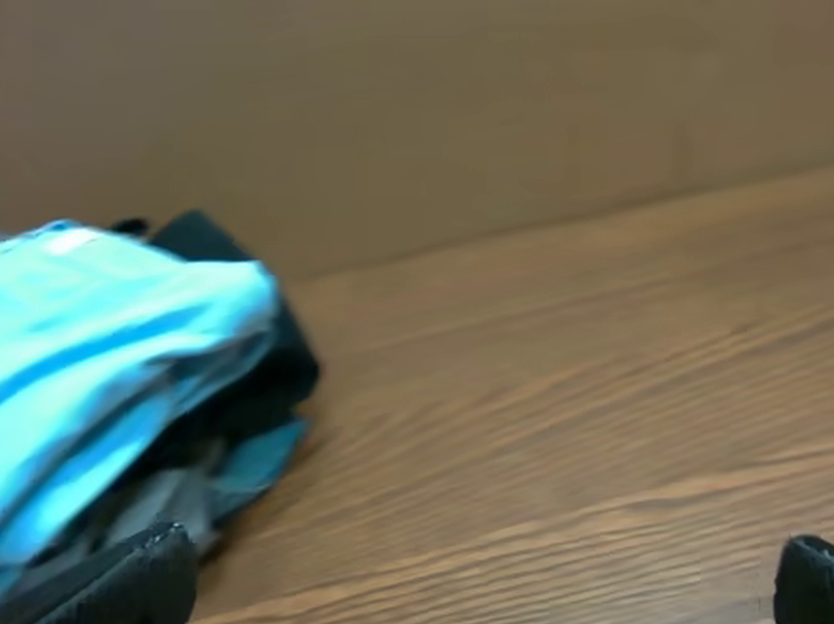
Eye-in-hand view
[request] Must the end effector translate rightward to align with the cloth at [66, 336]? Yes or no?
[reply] no
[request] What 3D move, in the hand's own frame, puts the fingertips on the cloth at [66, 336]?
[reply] left 6.9 inches, down 1.5 inches, forward 6.2 inches
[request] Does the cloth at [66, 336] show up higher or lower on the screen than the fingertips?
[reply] higher
